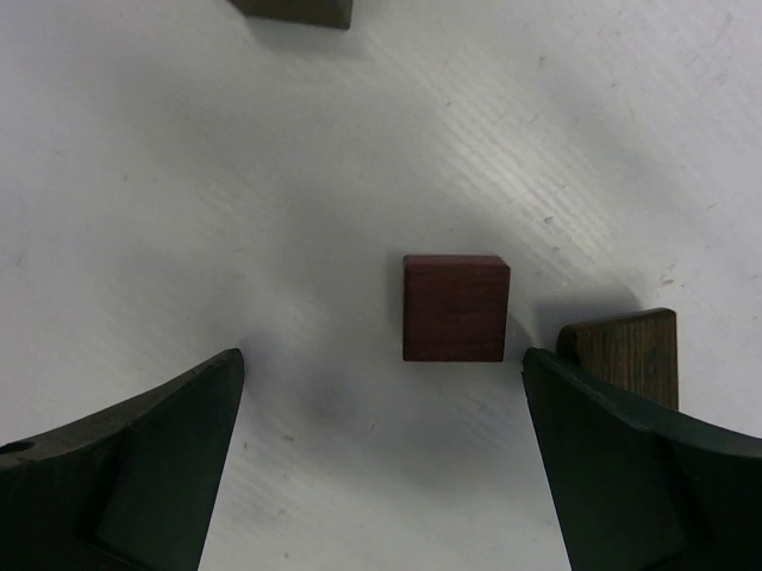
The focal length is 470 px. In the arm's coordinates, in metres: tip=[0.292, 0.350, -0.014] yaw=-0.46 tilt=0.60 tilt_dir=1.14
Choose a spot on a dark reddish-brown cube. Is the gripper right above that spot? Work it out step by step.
Dark reddish-brown cube: at (456, 294)
Spot straight below the gripper: (386, 349)
Error right in the picture ~ 0.020 m
Error up in the picture ~ 0.022 m
Picture right, in the arm's axes = (cos(yaw), sin(yaw)) = (cos(-0.46), sin(-0.46)) = (0.896, -0.444)
Picture up, in the arm's axes = (-sin(yaw), cos(yaw)) = (0.444, 0.896)
Move = error right * picture right + error up * picture up = 0.020 * (0.896, -0.444) + 0.022 * (0.444, 0.896) = (0.028, 0.011) m
Target = tip + move = (0.292, 0.350) + (0.028, 0.011) = (0.320, 0.361) m
Length of the move = sqrt(0.028**2 + 0.011**2) = 0.030 m
Lined up (within 0.02 m)? 0.030 >= 0.02, so no
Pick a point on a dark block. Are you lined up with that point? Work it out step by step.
Dark block: at (628, 351)
Spot straight below the gripper: (386, 349)
Error right in the picture ~ 0.069 m
Error up in the picture ~ 0.006 m
Picture right, in the arm's axes = (cos(yaw), sin(yaw)) = (cos(-0.46), sin(-0.46)) = (0.896, -0.444)
Picture up, in the arm's axes = (-sin(yaw), cos(yaw)) = (0.444, 0.896)
Move = error right * picture right + error up * picture up = 0.069 * (0.896, -0.444) + 0.006 * (0.444, 0.896) = (0.064, -0.025) m
Target = tip + move = (0.292, 0.350) + (0.064, -0.025) = (0.356, 0.325) m
Length of the move = sqrt(0.064**2 + (-0.025)**2) = 0.069 m
Lined up (within 0.02 m)? 0.069 >= 0.02, so no
